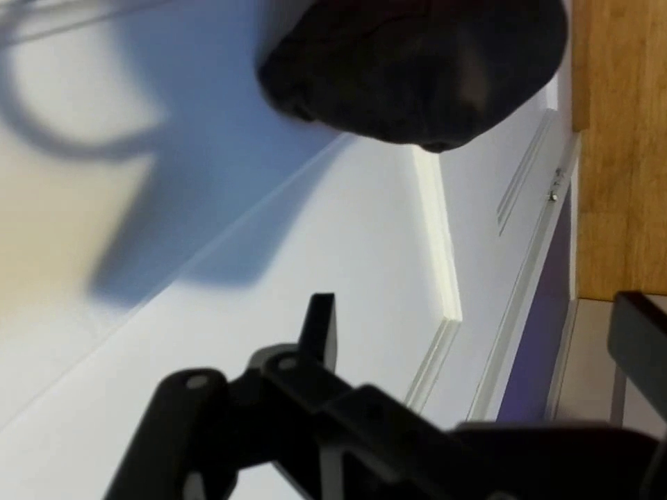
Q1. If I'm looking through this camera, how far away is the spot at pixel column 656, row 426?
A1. 1096 millimeters.

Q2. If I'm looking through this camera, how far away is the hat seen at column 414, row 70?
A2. 232 millimeters.

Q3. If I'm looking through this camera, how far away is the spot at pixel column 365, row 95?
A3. 244 millimeters.

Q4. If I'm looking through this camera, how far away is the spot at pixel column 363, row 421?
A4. 89 millimeters.

